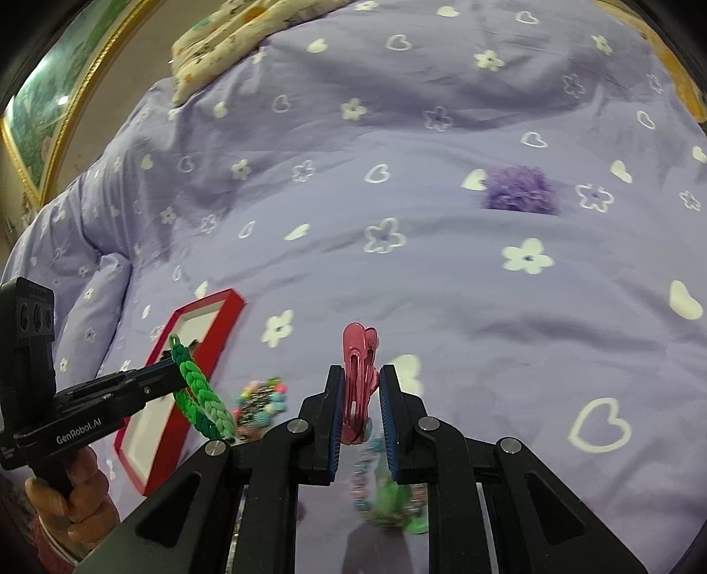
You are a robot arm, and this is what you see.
(1) Check whether the distance from the camera to the spot at (306, 146) exceeds 80cm. (Y/N)
Solution: N
(2) Compute the depth difference, the spot at (531, 353) minus the spot at (401, 530). Measure in cm. Digits only.
Solution: 3.6
(3) Need depth of the spot at (311, 367) from the camera. Measure in cm. Digits only.
Solution: 22.2
(4) What is the depth value of the spot at (471, 266) (cm)? Digits only.
Solution: 20.9
(5) How far away does the spot at (322, 413) sit from the point where this was shot (cm)? Digits only.
Solution: 8.6
